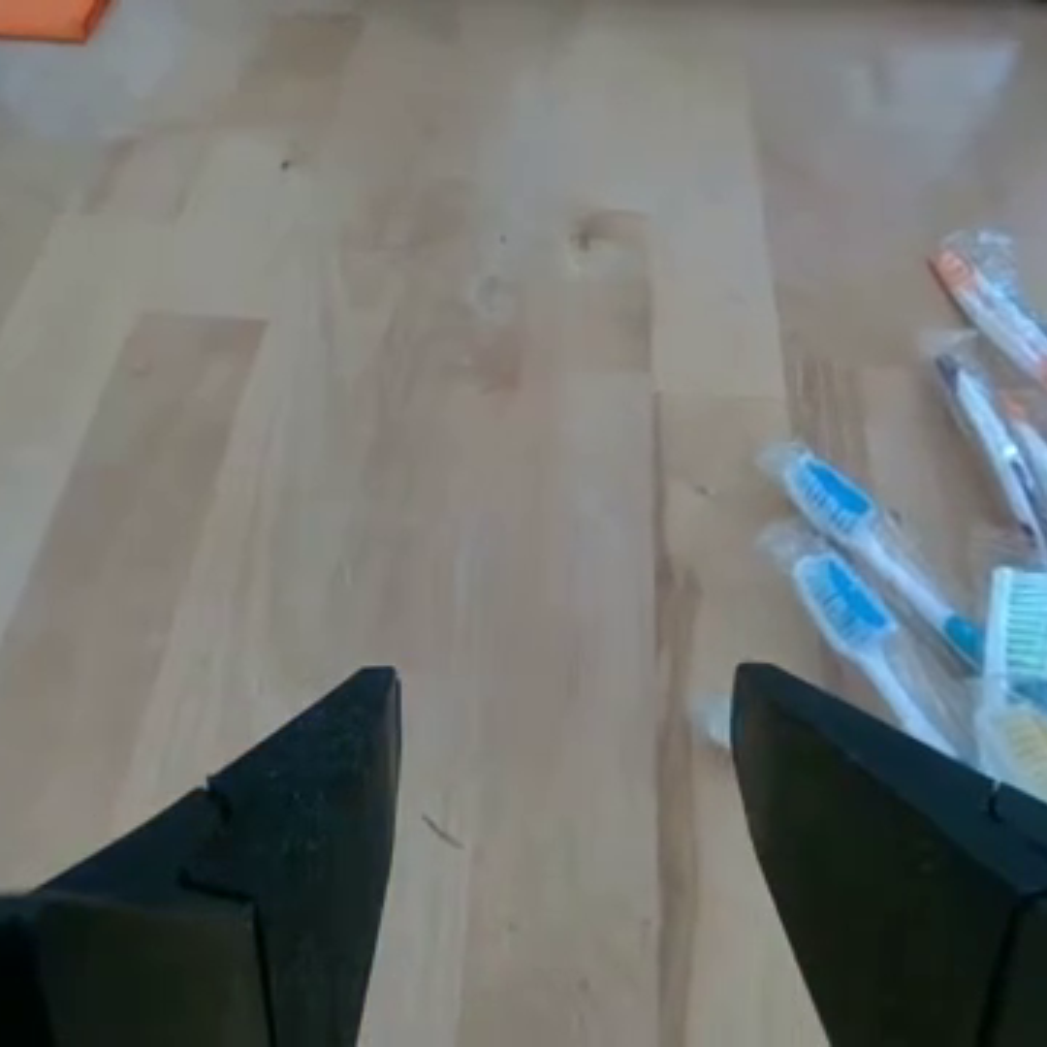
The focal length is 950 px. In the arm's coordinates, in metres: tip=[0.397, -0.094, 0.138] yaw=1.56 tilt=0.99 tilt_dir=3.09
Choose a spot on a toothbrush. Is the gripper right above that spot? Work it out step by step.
Toothbrush: pixel (856, 623)
Where the gripper would land: (480, 971)
Offset right in the image ≈ 0.099 m
Offset up in the image ≈ 0.081 m
Image right, in the arm's axes = (cos(yaw), sin(yaw)) = (cos(1.56), sin(1.56)) = (0.011, 1.000)
Image up, in the arm's axes = (-sin(yaw), cos(yaw)) = (-1.000, 0.011)
Move = offset right × image right + offset up × image up = 0.099 × (0.011, 1.000) + 0.081 × (-1.000, 0.011) = (-0.080, 0.100) m
Target = tip + move = (0.397, -0.094) + (-0.080, 0.100) = (0.317, 0.006) m
Length of the move = √((-0.080)² + 0.100²) = 0.128 m
Lined up (within 0.02 m)? 0.128 ≥ 0.02, so no
